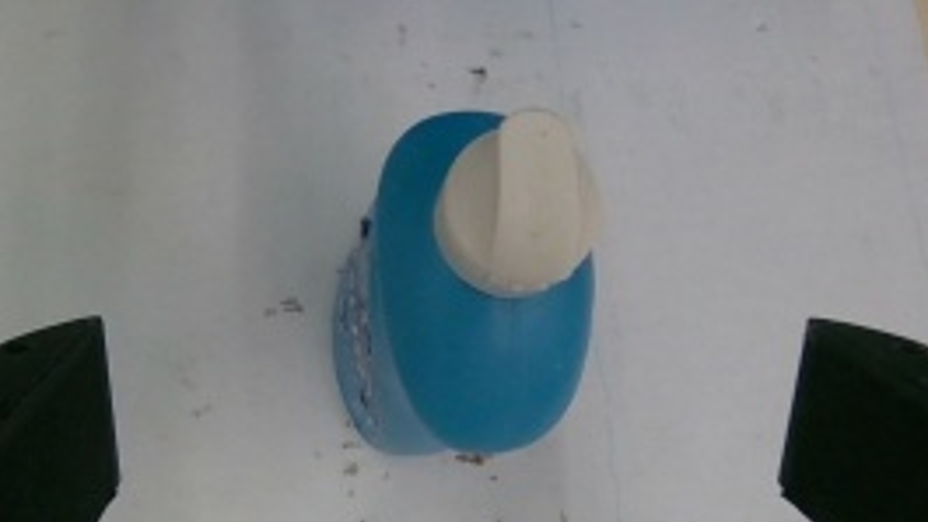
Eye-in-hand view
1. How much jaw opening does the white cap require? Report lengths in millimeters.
32
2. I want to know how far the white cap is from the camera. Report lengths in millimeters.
144
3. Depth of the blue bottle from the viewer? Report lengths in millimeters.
156
